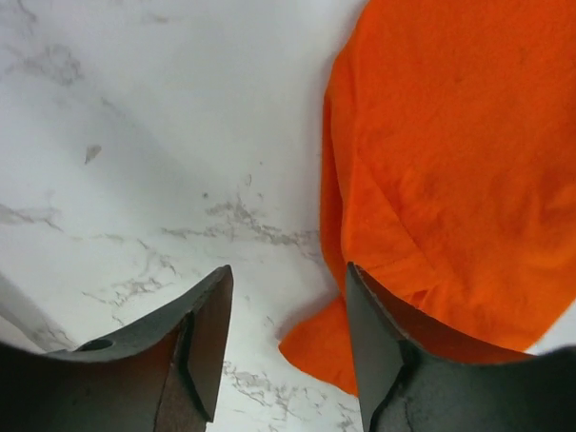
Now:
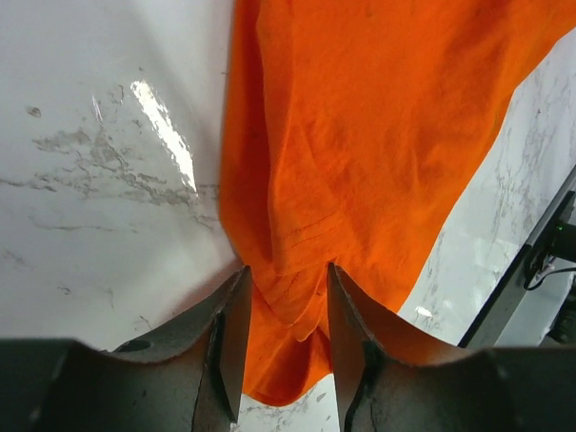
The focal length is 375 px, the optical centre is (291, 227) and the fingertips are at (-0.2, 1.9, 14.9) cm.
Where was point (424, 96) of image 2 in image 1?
[549, 136]
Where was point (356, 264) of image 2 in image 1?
[455, 302]
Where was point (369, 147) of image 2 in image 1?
[468, 195]
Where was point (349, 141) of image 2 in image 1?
[442, 192]
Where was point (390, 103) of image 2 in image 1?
[498, 150]
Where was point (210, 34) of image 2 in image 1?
[307, 132]
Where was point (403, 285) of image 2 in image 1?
[524, 330]
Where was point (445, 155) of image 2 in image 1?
out of view
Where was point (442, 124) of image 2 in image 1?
out of view
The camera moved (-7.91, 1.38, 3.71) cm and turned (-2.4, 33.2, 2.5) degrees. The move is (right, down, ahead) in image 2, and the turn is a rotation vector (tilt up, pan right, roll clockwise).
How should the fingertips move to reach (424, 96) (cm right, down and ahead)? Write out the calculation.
Match in image 1: (549, 136)
Lens distortion: small
With the camera's turn undone = (549, 136) rotated by (2.4, -33.2, -2.5) degrees = (297, 131)
Parallax in x = 297 - 424 = -127 px
Pixels from centre = 297 - 291 = 6 px
Depth = (focal length * move right - pixels from centre * move ahead) / parallax = (375 * (-7.91) - 6 * 3.71) / (-127) = (-2966.25 - 22.26) / (-127) = -2988.51 / (-127) = 23.5 cm
Right of the camera = (x - centre x) * depth / focal length = (424 - 291) * 23.5 / 375 = 8.3 cm
Down from the camera = (y - centre y) * depth / focal length = (96 - 227) * 23.5 / 375 = -8.2 cm
Offset = (right, down, depth) - fingertips = (8.3, -8.2, 23.5) - (-0.2, 1.9, 14.9) = (8.5, -10.1, 8.6) cm
Would closing now pinch that exact spot? no
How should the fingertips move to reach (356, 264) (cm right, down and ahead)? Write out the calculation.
Match in image 1: (455, 302)
Lens distortion: small
With the camera's turn undone = (455, 302) rotated by (2.4, -33.2, -2.5) degrees = (230, 279)
Parallax in x = 230 - 356 = -126 px
Pixels from centre = 230 - 291 = -61 px
Depth = (focal length * move right - pixels from centre * move ahead) / parallax = (375 * (-7.91) - (-61) * 3.71) / (-126) = (-2966.25 - (-226.31)) / (-126) = -2739.94 / (-126) = 21.7 cm
Right of the camera = (x - centre x) * depth / focal length = (356 - 291) * 21.7 / 375 = 3.8 cm
Down from the camera = (y - centre y) * depth / focal length = (264 - 227) * 21.7 / 375 = 2.1 cm
Offset = (right, down, depth) - fingertips = (3.8, 2.1, 21.7) - (-0.2, 1.9, 14.9) = (4.0, 0.2, 6.8) cm
Would closing now pinch that exact spot? no
